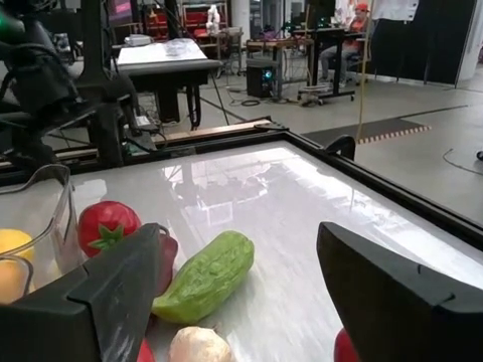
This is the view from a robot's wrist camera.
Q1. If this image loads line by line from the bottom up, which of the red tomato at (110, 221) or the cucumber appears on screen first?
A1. the cucumber

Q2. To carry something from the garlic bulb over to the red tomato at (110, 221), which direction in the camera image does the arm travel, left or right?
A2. left

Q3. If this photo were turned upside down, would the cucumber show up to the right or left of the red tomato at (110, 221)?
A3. left

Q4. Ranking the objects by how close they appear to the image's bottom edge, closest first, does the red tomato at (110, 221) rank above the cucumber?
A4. no

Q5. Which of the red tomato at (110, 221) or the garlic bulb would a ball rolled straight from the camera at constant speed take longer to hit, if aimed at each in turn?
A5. the red tomato

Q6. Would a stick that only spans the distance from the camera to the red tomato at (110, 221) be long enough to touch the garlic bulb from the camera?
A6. yes

